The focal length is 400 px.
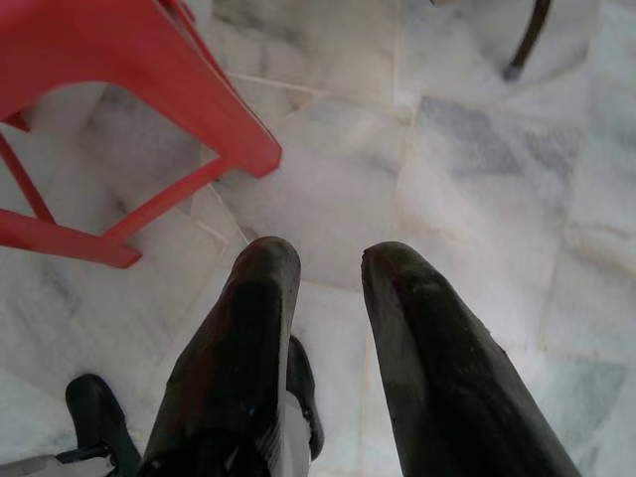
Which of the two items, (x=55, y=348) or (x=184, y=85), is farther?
(x=55, y=348)

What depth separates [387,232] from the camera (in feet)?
2.139

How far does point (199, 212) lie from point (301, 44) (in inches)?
12.91

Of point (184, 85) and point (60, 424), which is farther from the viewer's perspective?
point (60, 424)

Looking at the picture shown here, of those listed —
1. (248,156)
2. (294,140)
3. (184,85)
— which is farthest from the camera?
(294,140)

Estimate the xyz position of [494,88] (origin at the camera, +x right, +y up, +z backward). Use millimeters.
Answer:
(292, 236, -653)

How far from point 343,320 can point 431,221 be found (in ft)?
0.708

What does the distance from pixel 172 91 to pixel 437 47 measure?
47.3 cm

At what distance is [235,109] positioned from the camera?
19.00 inches

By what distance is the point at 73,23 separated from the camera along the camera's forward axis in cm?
25.2

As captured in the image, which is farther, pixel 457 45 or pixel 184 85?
pixel 457 45

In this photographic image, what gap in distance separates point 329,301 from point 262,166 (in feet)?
0.792

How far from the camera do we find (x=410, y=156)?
0.655m

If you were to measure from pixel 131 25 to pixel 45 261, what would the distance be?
536 mm

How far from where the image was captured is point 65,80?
28.5 cm

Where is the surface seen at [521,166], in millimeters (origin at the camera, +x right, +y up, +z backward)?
(334, 108, -649)

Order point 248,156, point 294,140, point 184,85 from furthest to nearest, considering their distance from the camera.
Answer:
point 294,140, point 248,156, point 184,85

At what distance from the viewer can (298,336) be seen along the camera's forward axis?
2.132 ft

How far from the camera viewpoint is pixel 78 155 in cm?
67.6

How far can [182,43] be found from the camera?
35.0cm

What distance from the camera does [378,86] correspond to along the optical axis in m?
0.660

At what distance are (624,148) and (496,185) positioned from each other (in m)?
0.216

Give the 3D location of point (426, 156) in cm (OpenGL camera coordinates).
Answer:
(18.1, 12.5, -65.4)
